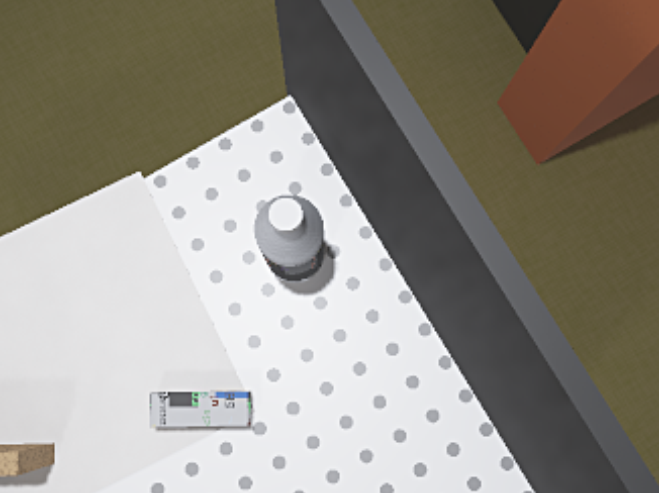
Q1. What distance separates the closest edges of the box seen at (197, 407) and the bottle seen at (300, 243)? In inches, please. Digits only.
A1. 5

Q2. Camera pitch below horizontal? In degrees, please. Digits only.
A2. 79

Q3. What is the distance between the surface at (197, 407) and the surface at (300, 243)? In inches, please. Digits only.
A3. 9

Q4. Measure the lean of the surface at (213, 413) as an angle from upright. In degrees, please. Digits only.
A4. 90

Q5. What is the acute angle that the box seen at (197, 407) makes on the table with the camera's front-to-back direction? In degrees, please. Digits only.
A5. 87

